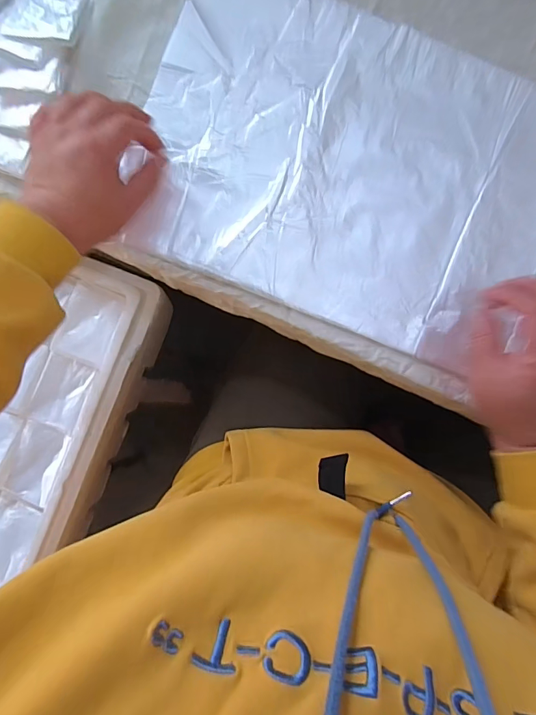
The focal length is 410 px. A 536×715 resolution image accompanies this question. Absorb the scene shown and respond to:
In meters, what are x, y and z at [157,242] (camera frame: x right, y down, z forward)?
(-0.108, -0.113, 0.402)

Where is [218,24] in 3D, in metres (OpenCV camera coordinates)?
(-0.049, -0.333, 0.406)

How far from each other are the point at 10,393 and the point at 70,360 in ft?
0.56

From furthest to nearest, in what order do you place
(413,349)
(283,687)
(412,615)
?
1. (413,349)
2. (412,615)
3. (283,687)

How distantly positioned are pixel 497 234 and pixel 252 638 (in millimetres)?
401

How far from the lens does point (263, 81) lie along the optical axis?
405 millimetres

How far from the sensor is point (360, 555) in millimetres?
253

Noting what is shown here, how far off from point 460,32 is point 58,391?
58.2 cm

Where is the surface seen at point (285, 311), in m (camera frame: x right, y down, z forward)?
(0.017, -0.046, 0.405)

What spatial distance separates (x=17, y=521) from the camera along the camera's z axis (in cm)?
49.4

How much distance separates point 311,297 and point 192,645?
11.62 inches

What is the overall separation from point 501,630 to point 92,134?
0.44 meters

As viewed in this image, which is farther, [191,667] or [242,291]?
[242,291]

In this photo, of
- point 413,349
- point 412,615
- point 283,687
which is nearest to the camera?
point 283,687

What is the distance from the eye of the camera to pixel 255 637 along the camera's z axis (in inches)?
7.78

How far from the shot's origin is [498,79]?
408 mm

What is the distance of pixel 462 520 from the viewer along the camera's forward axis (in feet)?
1.38

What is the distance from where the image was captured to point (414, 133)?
406 mm

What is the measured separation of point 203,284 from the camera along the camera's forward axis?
411 millimetres

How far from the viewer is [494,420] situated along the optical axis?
34.7 cm

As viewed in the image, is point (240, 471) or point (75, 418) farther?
point (75, 418)
